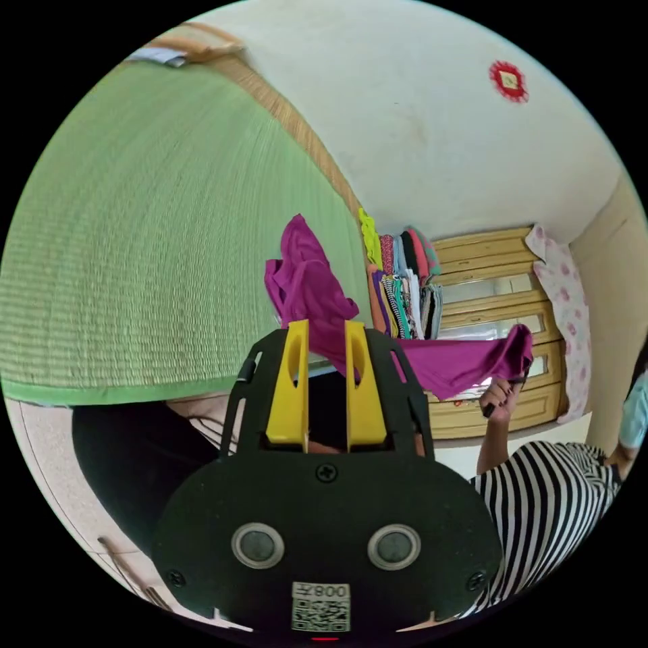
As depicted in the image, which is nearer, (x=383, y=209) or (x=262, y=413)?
(x=262, y=413)

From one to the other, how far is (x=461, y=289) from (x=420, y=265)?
28.33 inches

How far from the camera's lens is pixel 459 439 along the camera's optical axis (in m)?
1.676

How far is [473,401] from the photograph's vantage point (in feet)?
5.394

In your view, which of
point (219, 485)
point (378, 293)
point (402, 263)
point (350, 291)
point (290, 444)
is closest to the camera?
point (219, 485)

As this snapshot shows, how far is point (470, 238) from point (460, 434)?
2316mm

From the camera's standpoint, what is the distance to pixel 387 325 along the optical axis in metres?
1.102

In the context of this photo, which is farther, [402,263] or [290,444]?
[402,263]

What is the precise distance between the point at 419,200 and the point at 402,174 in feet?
1.241

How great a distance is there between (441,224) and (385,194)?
847 mm

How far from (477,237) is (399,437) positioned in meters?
2.680

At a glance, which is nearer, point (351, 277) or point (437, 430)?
point (351, 277)

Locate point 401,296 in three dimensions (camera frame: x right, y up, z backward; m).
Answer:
(0.462, 0.202, -1.113)

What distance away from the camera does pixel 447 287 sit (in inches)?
74.25

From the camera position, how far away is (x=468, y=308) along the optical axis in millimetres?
1769

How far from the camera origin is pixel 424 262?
1533 mm

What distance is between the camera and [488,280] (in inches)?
64.55

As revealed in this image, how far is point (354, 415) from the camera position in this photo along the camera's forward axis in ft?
0.229

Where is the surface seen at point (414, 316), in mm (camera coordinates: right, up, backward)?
(539, 76, -1087)

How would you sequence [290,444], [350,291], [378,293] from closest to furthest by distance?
[290,444] → [350,291] → [378,293]

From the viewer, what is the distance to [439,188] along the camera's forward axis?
46.41 inches

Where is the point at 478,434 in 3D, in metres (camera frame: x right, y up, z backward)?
(1.754, -1.214, -1.557)

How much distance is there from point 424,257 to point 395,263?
0.950 feet
